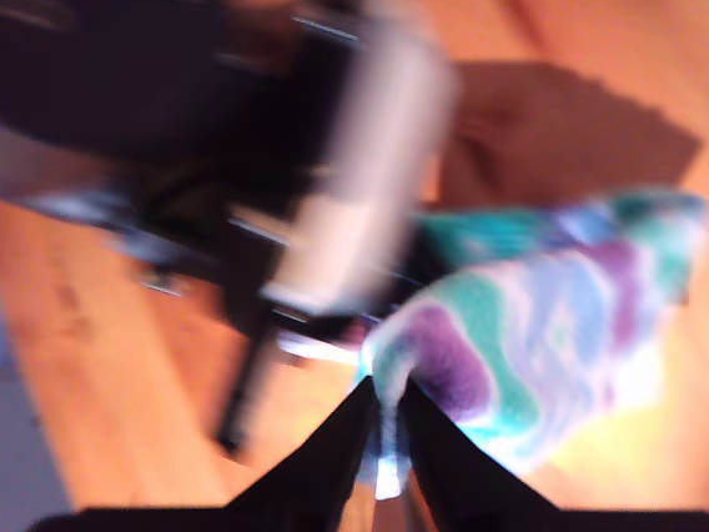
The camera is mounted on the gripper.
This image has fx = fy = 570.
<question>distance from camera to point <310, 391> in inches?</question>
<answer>The camera is 11.4 inches from point <310, 391>.</answer>
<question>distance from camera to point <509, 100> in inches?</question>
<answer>The camera is 10.6 inches from point <509, 100>.</answer>
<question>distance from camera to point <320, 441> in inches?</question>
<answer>The camera is 3.8 inches from point <320, 441>.</answer>
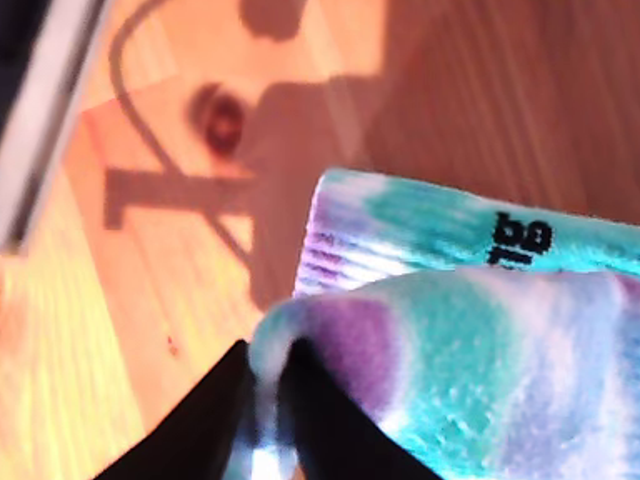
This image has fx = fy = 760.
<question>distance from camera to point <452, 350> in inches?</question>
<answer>The camera is 5.1 inches from point <452, 350>.</answer>
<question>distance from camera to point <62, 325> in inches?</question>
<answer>The camera is 9.6 inches from point <62, 325>.</answer>
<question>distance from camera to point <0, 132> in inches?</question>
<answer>The camera is 2.8 inches from point <0, 132>.</answer>
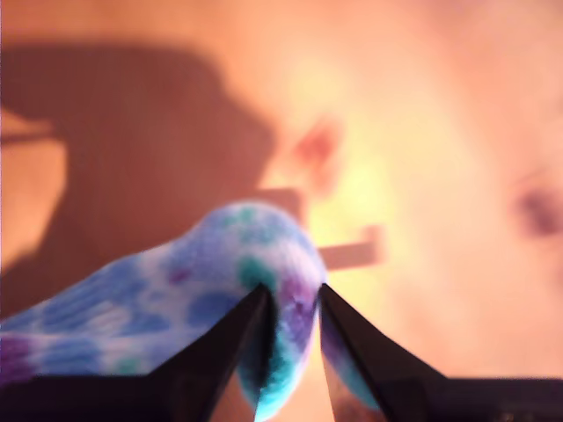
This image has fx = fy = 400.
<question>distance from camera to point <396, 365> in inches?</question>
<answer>The camera is 3.2 inches from point <396, 365>.</answer>
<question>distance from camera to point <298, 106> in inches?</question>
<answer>The camera is 7.6 inches from point <298, 106>.</answer>
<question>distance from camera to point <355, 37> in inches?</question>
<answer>The camera is 8.0 inches from point <355, 37>.</answer>
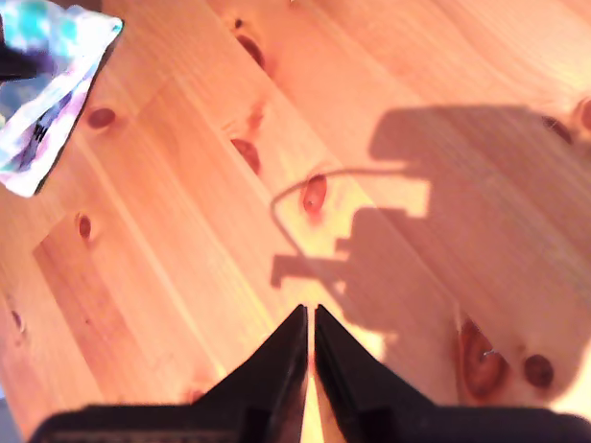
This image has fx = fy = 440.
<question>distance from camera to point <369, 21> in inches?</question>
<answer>The camera is 10.6 inches from point <369, 21>.</answer>
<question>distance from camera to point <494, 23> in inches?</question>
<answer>The camera is 9.5 inches from point <494, 23>.</answer>
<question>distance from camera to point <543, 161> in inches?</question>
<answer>The camera is 8.8 inches from point <543, 161>.</answer>
